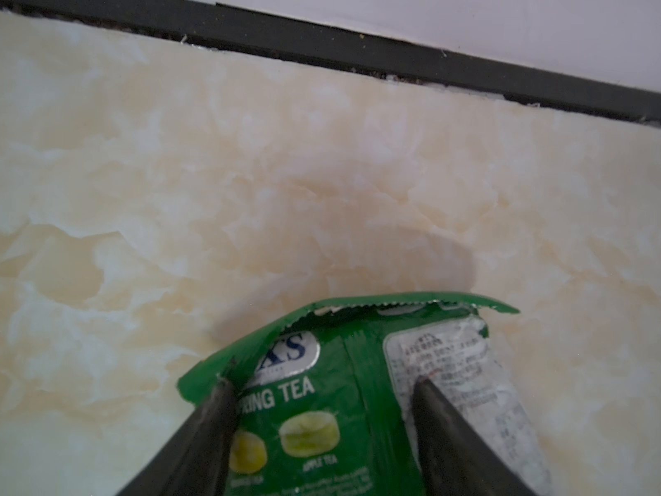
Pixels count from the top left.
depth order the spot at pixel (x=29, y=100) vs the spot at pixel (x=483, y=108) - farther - the spot at pixel (x=483, y=108)
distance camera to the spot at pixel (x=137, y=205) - 0.115 m
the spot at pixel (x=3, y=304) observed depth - 0.103 m
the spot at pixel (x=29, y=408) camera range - 0.101 m
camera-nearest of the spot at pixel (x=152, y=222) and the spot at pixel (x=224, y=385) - the spot at pixel (x=224, y=385)
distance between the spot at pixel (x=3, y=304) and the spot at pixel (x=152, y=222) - 0.059 m
